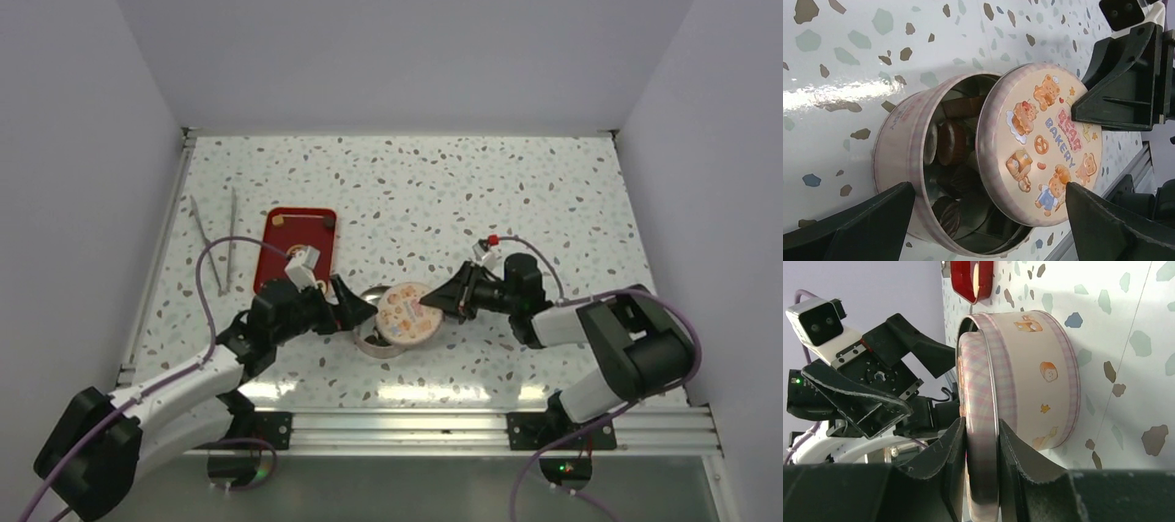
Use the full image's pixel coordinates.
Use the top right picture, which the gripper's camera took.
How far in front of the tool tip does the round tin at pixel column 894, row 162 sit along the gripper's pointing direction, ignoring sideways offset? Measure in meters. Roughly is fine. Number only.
0.02

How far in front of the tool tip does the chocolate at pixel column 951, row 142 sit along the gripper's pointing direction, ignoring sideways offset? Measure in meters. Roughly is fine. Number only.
0.06

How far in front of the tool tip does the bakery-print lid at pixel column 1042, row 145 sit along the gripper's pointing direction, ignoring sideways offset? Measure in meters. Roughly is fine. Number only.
0.04

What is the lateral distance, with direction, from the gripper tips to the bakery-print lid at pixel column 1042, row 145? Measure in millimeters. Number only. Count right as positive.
+37

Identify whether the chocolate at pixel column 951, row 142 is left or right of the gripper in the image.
left

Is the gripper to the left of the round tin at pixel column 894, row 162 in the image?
no

